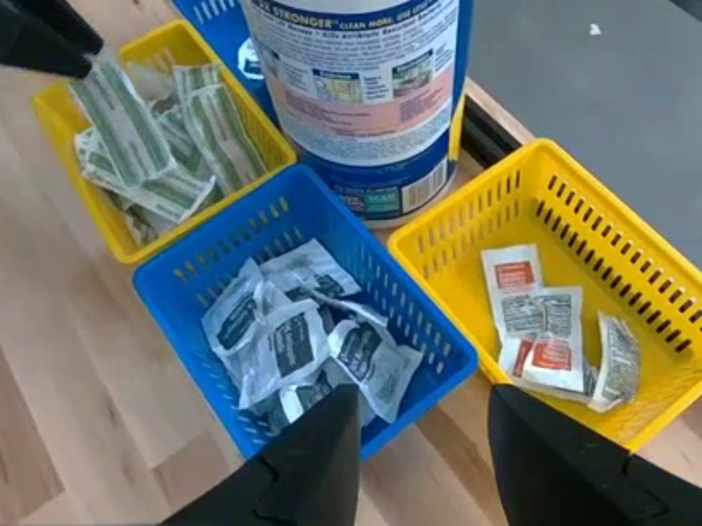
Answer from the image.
sideways offset the white printed packet @ [377, 361] vs gripper
=> 11 millimeters to the left
What is the depth gap between the gripper fingertips and the white printed packet @ [377, 361], along the approach direction only?
[A] 78 millimeters
[B] 170 millimeters
[C] 252 millimeters
[D] 115 millimeters
=> [B] 170 millimeters
What's the distance between the gripper's fingertips and the yellow bin @ [534, 200]?
[A] 257 millimeters
[B] 58 millimeters
[C] 95 millimeters
[D] 157 millimeters
=> [A] 257 millimeters
